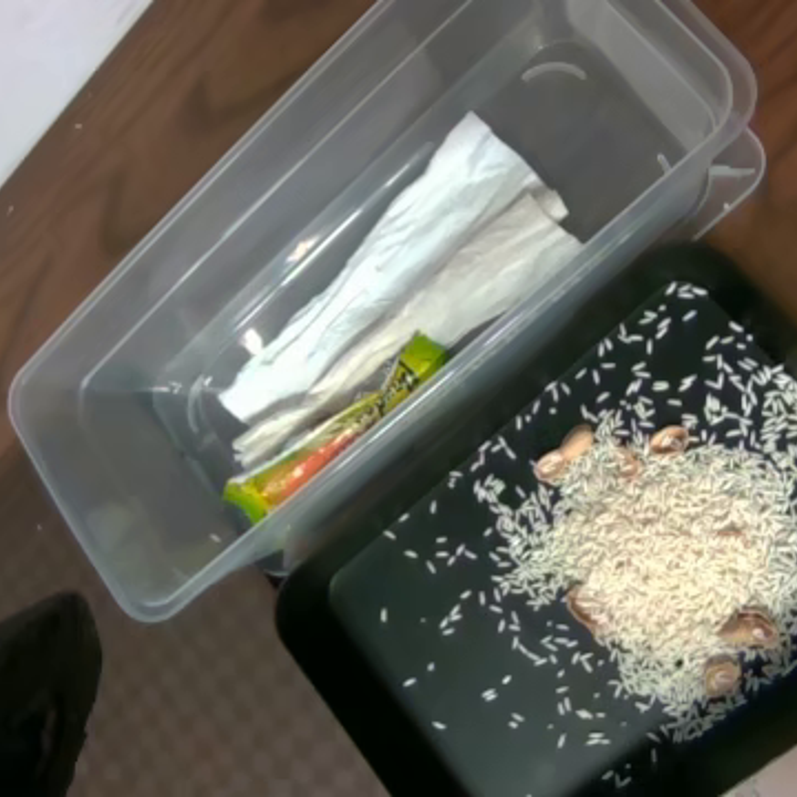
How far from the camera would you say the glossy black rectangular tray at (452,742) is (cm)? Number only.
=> 36.0
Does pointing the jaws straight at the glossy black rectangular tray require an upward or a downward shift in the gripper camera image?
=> down
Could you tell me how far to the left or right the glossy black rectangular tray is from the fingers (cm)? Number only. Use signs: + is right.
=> +0.4
